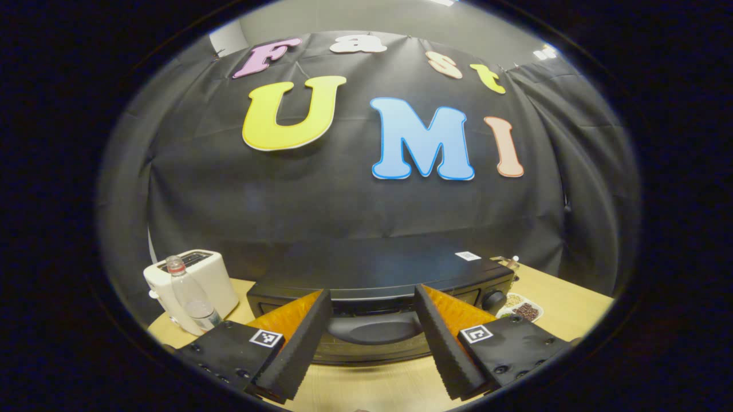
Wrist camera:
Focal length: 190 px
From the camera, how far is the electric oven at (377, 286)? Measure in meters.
0.193 m
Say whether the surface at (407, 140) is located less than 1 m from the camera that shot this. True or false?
True
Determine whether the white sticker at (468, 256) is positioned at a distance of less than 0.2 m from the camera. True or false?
False
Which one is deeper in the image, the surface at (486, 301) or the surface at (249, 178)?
The surface at (249, 178)
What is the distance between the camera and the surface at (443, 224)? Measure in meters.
0.528 m
